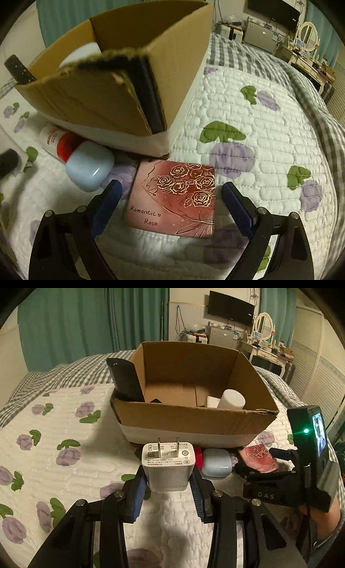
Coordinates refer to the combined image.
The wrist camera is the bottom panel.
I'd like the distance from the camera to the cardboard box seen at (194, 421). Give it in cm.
14.7 centimeters
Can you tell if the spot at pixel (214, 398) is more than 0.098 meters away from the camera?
yep
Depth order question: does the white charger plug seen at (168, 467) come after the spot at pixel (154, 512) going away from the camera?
nope
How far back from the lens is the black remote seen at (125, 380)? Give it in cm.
11.5 centimeters
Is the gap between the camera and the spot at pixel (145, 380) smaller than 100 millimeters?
nope
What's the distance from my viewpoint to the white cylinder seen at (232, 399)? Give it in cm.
14.9 centimeters
